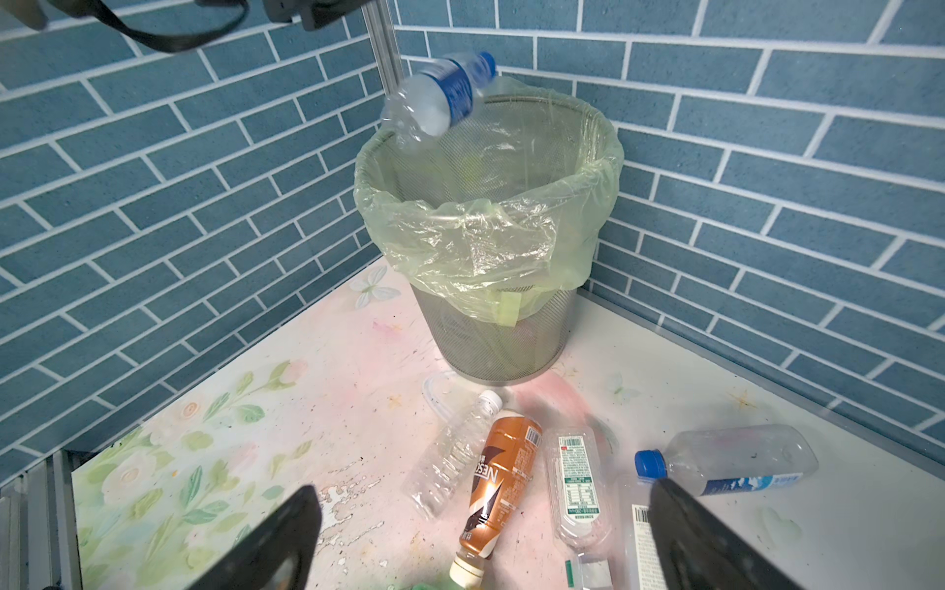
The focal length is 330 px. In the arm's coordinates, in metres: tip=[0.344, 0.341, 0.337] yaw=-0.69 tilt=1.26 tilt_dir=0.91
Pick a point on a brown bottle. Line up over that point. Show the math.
Brown bottle: at (503, 486)
Where the gripper would land: below the picture
Error right in the picture: about -0.001 m
Error up in the picture: about 0.094 m
Picture right, in the arm's axes = (cos(yaw), sin(yaw)) = (cos(-0.69), sin(-0.69)) = (0.771, -0.637)
Picture up, in the arm's axes = (-sin(yaw), cos(yaw)) = (0.637, 0.771)
Move = error right * picture right + error up * picture up = -0.001 * (0.771, -0.637) + 0.094 * (0.637, 0.771) = (0.059, 0.073) m
New position = tip + move = (0.344, 0.341) + (0.059, 0.073) = (0.403, 0.414) m
Distance to move = sqrt(0.059^2 + 0.073^2) = 0.094 m
Lined up before the move (within 0.02 m)? 0.094 >= 0.02, so no
